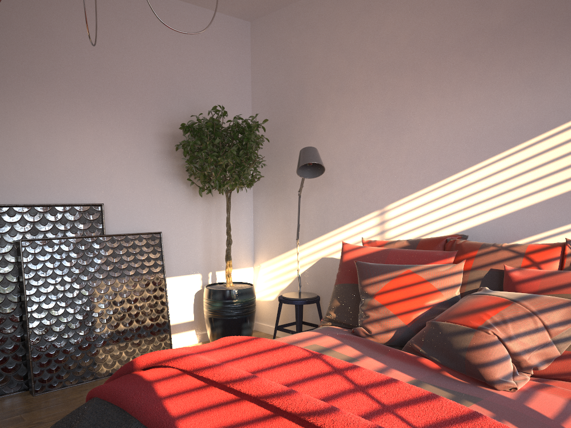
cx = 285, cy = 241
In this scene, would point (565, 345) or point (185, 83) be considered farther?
point (185, 83)

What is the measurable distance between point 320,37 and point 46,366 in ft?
10.4

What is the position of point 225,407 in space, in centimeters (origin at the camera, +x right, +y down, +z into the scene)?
(-21, 58, 171)

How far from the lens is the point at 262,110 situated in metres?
4.54

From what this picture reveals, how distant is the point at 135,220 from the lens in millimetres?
3921

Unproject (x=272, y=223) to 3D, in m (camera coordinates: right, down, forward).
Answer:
(-0.12, -0.16, 4.53)

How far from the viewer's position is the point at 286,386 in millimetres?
1773

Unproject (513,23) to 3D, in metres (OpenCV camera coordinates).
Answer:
(1.33, -1.27, 2.87)

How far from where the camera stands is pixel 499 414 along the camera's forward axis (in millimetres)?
1650

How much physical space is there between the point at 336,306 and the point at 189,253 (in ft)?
5.74

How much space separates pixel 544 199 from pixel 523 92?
24.8 inches

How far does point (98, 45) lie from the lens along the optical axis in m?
3.65

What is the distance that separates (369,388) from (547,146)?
192cm

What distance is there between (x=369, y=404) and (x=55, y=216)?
8.89 feet

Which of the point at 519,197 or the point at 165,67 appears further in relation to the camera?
the point at 165,67

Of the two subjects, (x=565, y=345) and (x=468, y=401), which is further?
(x=565, y=345)

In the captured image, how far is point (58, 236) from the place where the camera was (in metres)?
3.44

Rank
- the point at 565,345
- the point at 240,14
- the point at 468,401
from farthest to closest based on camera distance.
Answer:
the point at 240,14 > the point at 565,345 > the point at 468,401

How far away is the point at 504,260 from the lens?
2.65 meters

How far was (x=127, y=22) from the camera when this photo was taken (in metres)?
3.80

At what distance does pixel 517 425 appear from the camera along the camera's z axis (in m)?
1.59

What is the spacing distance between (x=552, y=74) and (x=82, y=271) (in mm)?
3208

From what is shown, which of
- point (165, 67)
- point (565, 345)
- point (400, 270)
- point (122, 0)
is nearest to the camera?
point (565, 345)
